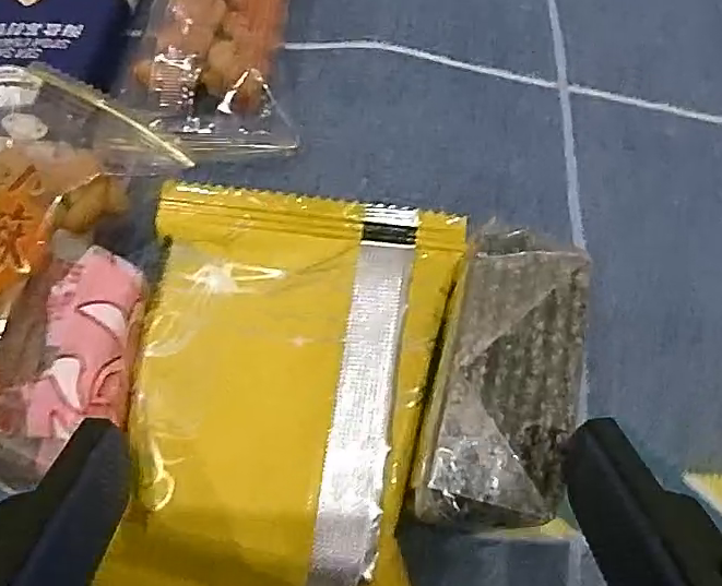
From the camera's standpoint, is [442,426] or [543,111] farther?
[543,111]

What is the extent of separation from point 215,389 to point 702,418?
0.405 feet

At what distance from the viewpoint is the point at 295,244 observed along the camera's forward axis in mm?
152

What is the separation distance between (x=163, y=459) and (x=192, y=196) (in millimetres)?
63

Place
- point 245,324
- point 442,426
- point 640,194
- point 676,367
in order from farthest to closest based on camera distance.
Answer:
point 640,194, point 676,367, point 245,324, point 442,426

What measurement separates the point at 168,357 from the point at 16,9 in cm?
13.2

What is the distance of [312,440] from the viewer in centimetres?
13.3

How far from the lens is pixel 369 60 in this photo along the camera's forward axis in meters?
0.200

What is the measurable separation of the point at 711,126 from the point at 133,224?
18.7 centimetres

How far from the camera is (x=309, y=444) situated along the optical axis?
0.133 metres

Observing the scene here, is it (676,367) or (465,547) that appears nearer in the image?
(465,547)

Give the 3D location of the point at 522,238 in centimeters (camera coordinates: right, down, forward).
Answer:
(3.4, -1.1, 13.7)

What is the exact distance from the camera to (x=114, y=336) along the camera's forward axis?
12.9 centimetres

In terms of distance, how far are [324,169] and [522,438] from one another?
0.318 feet

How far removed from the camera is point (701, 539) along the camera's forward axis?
0.077 m

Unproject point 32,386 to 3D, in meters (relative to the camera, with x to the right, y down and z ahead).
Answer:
(-0.064, 0.019, 0.120)

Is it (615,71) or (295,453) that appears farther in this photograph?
(615,71)

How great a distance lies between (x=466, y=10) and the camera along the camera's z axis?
0.213m

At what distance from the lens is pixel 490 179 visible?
185mm

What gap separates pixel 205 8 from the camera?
18.2cm

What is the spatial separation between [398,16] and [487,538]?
0.161 meters

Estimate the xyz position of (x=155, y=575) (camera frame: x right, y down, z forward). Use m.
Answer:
(-0.041, 0.057, 0.123)

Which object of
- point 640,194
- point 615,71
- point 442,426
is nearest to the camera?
point 442,426
